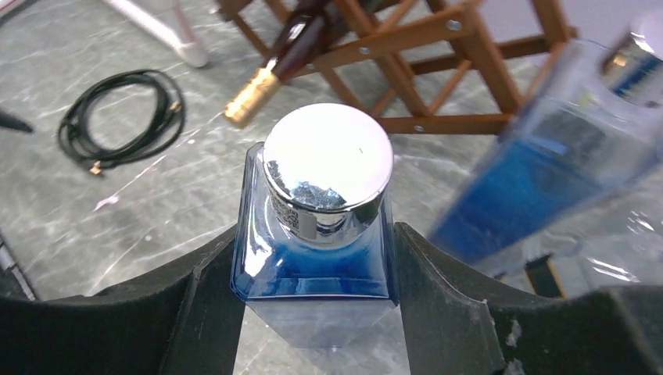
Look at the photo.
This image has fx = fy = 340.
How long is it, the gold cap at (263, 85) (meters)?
Approximately 0.065 meters.
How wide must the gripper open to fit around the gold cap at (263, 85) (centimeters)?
Approximately 2.6 centimeters.
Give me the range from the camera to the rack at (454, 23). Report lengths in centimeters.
That's 24.8 centimeters.
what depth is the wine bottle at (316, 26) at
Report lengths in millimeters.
I'd say 357 millimeters.
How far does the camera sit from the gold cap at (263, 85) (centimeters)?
Around 34.4 centimeters.
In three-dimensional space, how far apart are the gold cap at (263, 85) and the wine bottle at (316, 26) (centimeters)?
Just about 8.5 centimeters.
